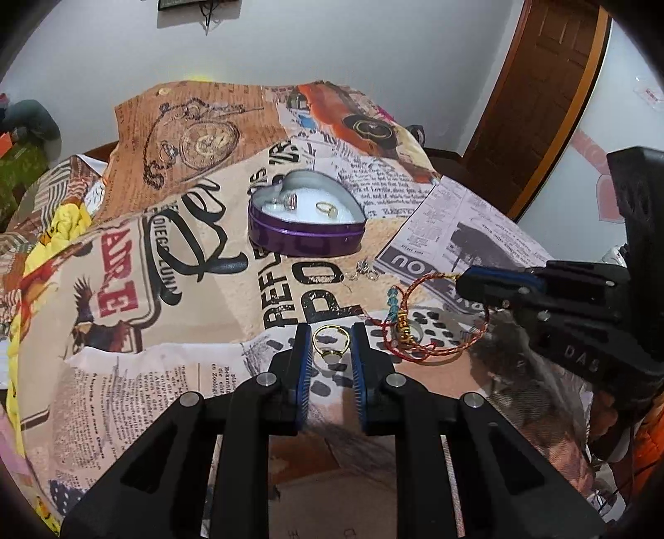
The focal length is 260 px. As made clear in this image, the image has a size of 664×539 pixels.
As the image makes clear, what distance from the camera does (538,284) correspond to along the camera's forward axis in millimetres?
115

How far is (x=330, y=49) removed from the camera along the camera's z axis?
1.015 meters

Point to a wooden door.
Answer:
(535, 95)

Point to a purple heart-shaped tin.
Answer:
(305, 241)

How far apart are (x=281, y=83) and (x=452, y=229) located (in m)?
1.342

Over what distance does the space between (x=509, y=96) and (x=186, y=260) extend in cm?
224.9

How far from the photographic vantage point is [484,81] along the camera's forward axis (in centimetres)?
138.3

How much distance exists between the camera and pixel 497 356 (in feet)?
0.487

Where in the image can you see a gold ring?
(330, 342)

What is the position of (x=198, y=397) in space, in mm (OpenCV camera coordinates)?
(-42, 41, 64)

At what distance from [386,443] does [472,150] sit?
7.682ft

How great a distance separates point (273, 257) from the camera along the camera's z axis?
20.8cm

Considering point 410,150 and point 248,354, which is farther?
point 410,150

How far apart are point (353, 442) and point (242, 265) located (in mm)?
159

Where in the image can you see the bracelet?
(434,319)

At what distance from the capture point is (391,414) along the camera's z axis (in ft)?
0.222

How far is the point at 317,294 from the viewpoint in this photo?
184mm

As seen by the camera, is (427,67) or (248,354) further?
(427,67)

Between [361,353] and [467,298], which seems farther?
[467,298]

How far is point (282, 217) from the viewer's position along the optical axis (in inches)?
8.11

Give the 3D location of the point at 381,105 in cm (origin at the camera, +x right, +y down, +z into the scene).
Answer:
(32.5, -107.4, 143.3)
